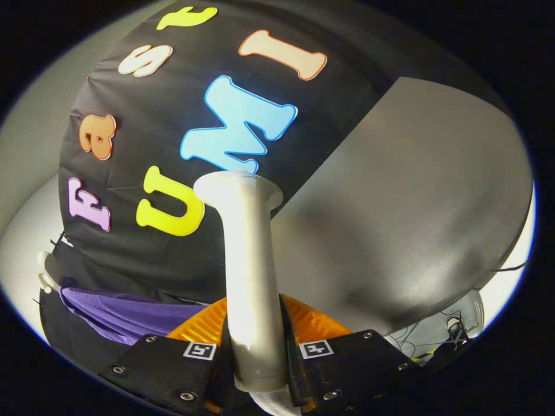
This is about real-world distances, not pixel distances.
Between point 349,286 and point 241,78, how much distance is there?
0.683 metres

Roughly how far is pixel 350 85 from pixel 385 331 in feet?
2.540

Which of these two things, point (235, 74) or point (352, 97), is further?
point (352, 97)

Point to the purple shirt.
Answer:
(124, 315)

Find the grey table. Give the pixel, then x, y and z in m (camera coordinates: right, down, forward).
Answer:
(418, 190), at (0.179, -0.026, 0.189)

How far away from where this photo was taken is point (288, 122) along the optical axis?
581mm

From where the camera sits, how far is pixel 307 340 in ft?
0.237

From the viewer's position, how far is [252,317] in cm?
8.8

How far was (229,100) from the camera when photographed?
0.513 m

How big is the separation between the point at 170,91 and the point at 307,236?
67.9 centimetres

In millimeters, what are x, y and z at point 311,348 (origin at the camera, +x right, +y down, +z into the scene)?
(17, 70, 60)

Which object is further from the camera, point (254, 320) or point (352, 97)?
point (352, 97)

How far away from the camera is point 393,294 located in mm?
161

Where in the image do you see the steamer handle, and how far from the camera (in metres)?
[251, 277], 0.106 metres

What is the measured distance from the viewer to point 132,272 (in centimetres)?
80.4

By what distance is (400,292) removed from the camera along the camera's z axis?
155 mm

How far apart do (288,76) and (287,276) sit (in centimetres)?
66.4

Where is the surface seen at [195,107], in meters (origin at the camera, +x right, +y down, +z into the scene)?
(-0.263, -0.394, 0.511)

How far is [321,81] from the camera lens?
0.501 m

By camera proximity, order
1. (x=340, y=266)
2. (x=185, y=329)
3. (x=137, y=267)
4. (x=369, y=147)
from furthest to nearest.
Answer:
(x=137, y=267)
(x=369, y=147)
(x=340, y=266)
(x=185, y=329)
